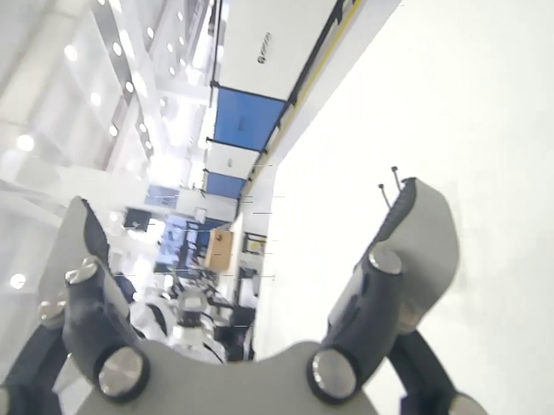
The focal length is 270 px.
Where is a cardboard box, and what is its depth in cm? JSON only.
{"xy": [221, 240], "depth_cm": 214.4}
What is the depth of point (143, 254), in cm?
510.7
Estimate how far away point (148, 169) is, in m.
5.411
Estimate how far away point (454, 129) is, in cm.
26.6
